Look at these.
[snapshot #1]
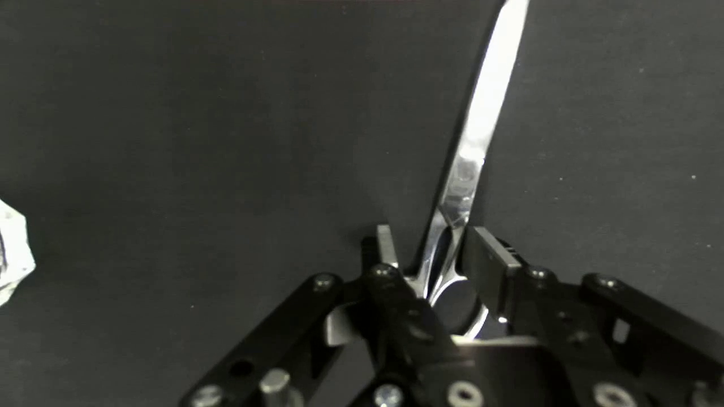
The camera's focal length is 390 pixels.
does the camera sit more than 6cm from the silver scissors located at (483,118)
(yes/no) yes
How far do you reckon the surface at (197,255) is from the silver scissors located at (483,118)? 13.5cm
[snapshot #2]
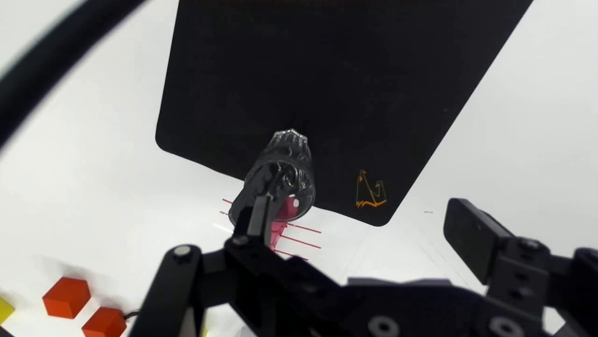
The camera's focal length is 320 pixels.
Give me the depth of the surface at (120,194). 51.1cm
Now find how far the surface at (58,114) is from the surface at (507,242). 54.6cm
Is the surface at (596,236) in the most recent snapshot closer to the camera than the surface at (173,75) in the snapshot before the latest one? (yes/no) no
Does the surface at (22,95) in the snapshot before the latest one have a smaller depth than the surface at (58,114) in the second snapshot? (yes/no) yes
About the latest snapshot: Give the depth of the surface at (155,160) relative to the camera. 47.8cm
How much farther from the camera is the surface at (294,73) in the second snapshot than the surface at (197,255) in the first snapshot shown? 23.2cm
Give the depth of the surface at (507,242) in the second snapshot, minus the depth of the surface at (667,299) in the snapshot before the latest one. -5.7cm
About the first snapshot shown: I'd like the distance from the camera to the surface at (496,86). 15.2cm
